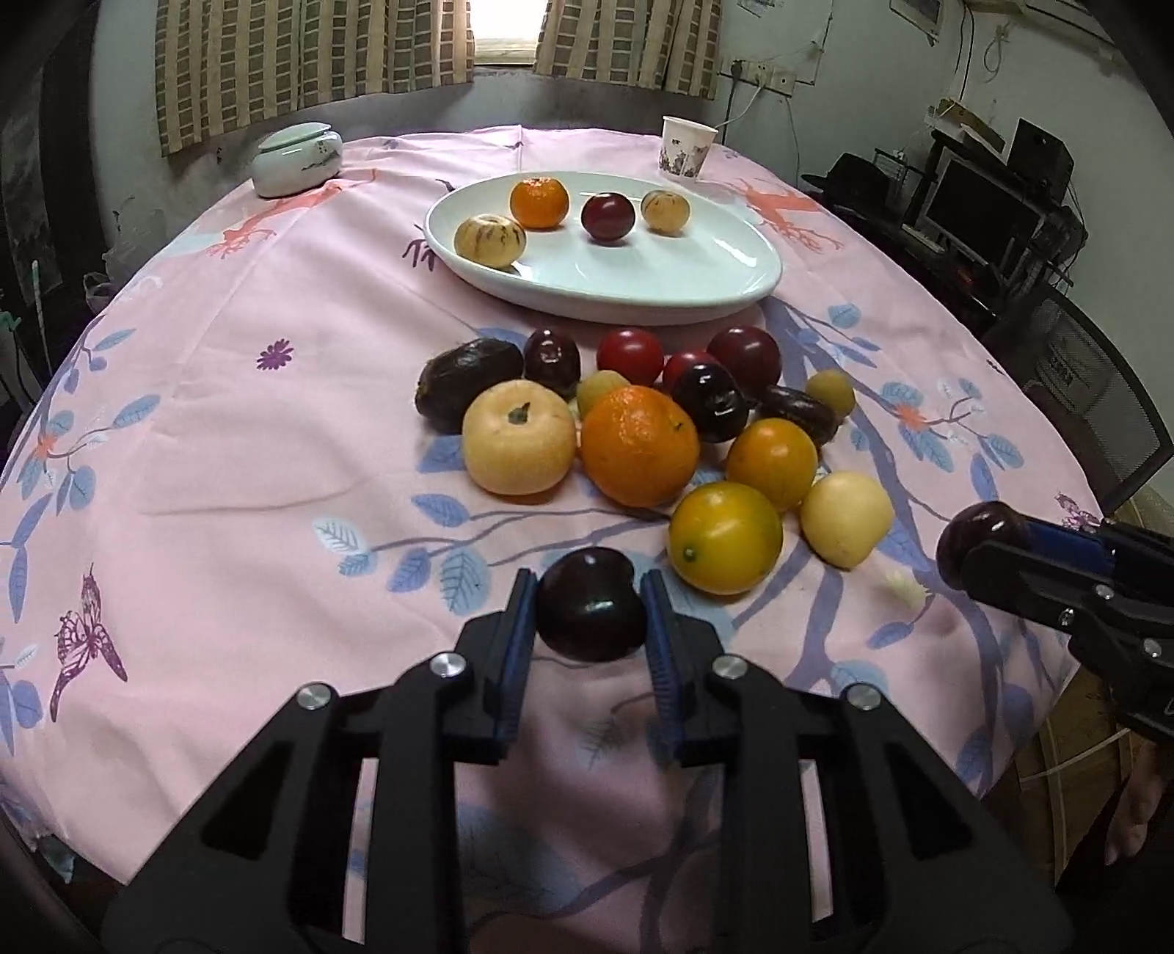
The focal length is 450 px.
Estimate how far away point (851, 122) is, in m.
0.965
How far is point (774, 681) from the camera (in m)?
0.072
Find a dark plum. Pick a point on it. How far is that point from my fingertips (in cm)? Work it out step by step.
Where the fingertips would meet: pixel (586, 583), depth ~ 13.1 cm
Dark plum: pixel (591, 615), depth ~ 10.6 cm
Forward = object depth - fingertip depth = 10.6 - 13.1 = -2.5 cm
Right of the fingertips ~ 0.1 cm
Down from the fingertips ~ 0.2 cm
Straight-line distance = sqrt(forward**2 + right**2 + down**2) = sqrt((-2.5)**2 + 0.1**2 + 0.2**2) = 2.5 cm
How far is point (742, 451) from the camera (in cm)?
16.5
